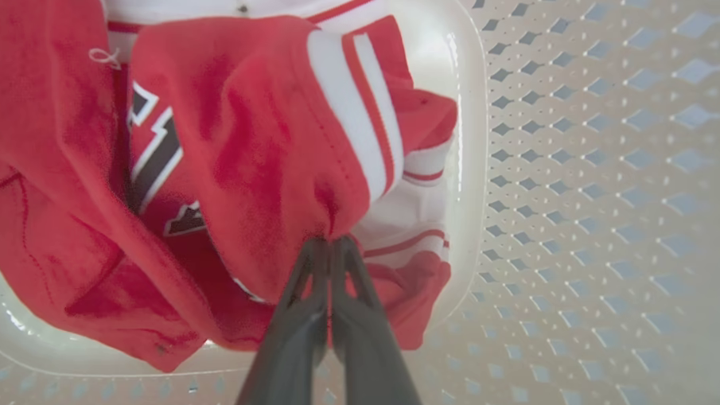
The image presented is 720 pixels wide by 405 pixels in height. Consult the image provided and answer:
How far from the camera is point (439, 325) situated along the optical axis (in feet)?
0.694

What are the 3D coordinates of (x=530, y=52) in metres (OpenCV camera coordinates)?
(0.074, -0.065, 0.178)

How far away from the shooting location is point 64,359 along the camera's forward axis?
18.0 cm

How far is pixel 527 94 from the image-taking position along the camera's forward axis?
0.611 ft

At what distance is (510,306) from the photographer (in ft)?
0.633

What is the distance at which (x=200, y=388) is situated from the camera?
0.600 feet

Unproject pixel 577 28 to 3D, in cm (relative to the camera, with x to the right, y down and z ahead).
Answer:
(8.2, -6.6, 15.5)

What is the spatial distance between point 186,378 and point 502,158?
19.4 centimetres

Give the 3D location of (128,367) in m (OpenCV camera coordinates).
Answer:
(-0.117, 0.083, 0.186)

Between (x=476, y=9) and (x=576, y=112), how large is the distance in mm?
66

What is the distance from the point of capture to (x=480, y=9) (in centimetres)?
18.6

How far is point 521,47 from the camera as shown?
0.592ft

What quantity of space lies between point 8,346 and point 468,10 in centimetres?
27.0

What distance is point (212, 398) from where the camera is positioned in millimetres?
178

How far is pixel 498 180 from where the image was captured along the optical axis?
20.5 centimetres

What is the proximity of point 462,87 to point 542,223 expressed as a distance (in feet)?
0.261
